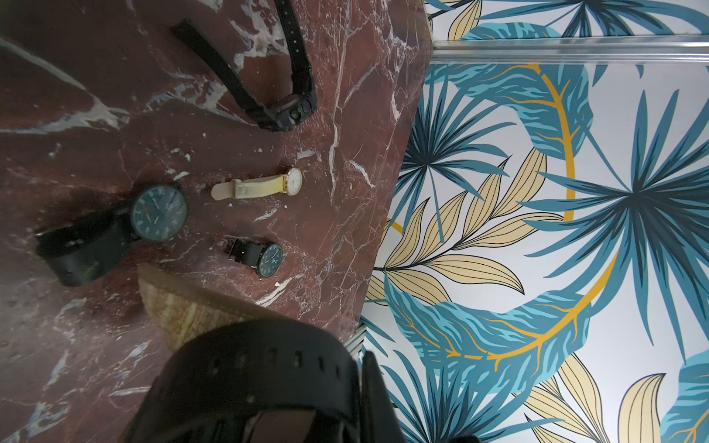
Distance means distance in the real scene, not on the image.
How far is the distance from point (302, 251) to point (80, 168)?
0.805ft

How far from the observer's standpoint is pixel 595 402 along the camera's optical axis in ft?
1.622

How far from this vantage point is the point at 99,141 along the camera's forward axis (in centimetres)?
15.2

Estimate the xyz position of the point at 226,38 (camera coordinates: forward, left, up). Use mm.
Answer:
(199, 102, 137)

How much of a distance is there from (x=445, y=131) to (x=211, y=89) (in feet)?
1.933

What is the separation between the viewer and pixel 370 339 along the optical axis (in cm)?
72.6

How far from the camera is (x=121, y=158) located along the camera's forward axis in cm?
16.4

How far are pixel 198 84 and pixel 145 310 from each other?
0.173 metres

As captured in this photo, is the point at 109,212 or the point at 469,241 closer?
the point at 109,212

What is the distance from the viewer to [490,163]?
601mm

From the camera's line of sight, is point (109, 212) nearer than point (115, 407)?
Yes

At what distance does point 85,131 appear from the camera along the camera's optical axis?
0.146 m

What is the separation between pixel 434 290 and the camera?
2.121 ft

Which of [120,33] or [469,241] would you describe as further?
[469,241]

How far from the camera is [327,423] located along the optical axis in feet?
0.209

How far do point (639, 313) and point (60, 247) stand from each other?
0.799 meters

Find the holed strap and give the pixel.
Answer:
[260,364]

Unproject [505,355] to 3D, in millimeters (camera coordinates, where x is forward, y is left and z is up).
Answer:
(566, -348, -287)
